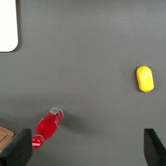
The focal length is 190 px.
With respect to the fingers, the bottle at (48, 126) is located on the left.
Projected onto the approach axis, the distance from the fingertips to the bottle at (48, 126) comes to three hundred forty-one millimetres.
